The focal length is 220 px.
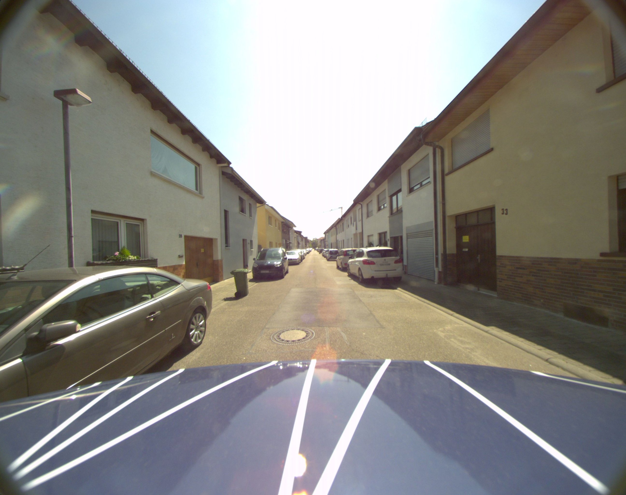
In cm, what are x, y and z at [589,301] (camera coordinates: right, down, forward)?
(493, 92, 393)

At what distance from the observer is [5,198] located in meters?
3.48

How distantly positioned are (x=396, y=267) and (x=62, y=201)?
31.5 feet

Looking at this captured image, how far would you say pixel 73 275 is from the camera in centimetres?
442

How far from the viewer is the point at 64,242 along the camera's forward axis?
4064 mm

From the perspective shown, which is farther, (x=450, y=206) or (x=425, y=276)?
(x=425, y=276)

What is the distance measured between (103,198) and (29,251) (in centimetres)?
178

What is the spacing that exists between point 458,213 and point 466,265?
179 cm

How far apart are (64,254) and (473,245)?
33.7 feet

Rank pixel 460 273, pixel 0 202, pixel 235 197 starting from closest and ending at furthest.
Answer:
1. pixel 0 202
2. pixel 460 273
3. pixel 235 197

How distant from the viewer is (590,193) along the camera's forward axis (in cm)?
385

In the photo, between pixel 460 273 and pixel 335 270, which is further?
pixel 335 270

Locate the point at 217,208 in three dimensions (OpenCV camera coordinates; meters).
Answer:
(-4.85, -2.06, 10.99)

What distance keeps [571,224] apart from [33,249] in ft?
32.0

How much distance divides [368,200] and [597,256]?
16066 millimetres

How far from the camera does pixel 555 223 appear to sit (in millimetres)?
4422

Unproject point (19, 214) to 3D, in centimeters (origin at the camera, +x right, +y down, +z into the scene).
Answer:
(-489, -59, 365)

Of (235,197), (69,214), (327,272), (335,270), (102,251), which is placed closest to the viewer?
(69,214)

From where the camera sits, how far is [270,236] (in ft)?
75.9

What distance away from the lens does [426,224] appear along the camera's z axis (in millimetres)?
9428

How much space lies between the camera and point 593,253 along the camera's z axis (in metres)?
3.83

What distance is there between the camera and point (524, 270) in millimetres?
5104

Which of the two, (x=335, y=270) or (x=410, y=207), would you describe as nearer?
(x=410, y=207)
